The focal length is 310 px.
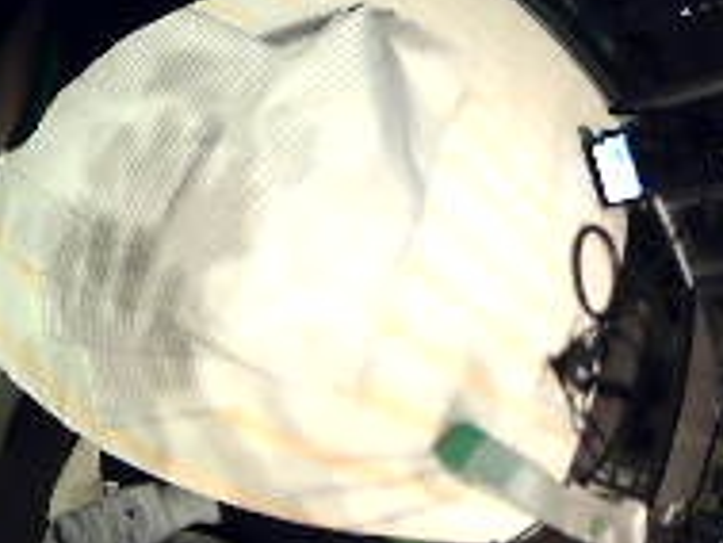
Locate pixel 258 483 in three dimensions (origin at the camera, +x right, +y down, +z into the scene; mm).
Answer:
(-95, 176, 218)

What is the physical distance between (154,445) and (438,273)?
295mm

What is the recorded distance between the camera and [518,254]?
337 mm

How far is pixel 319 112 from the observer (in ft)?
0.625

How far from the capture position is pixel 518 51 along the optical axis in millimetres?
405

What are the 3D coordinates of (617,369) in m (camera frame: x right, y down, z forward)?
(1.225, 0.444, 1.107)

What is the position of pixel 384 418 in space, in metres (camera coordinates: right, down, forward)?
(0.018, 0.133, 0.262)

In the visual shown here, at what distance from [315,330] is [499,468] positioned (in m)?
0.187

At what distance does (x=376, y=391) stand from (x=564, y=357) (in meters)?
0.266

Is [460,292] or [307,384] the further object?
[460,292]

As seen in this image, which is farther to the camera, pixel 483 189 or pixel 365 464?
pixel 483 189

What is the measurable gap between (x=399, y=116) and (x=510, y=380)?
11.78 inches

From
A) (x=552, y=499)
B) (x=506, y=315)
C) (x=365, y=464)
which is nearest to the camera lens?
(x=552, y=499)

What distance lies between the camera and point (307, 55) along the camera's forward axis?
0.179 meters

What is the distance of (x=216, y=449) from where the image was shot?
0.211 metres

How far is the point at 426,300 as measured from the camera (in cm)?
28.5

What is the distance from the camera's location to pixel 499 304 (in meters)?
0.318

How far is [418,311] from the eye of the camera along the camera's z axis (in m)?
0.281

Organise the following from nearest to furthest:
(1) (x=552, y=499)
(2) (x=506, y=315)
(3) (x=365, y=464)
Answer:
(1) (x=552, y=499) < (3) (x=365, y=464) < (2) (x=506, y=315)

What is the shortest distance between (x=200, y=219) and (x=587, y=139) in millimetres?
603

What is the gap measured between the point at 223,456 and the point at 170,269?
0.153 m

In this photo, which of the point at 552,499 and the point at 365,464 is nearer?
the point at 552,499

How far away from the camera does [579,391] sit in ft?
1.148
